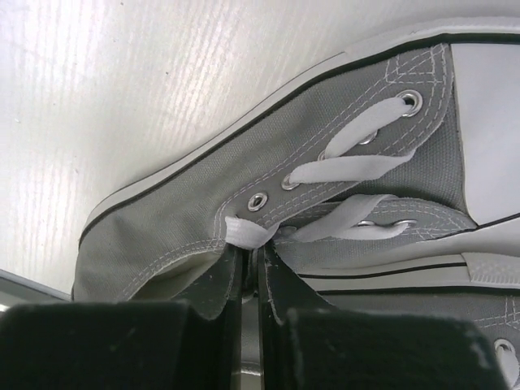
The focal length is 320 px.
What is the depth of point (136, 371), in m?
0.029
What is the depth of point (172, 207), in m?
0.163
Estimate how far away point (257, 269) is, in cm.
9.7
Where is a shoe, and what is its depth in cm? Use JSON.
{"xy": [376, 154], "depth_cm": 13.7}
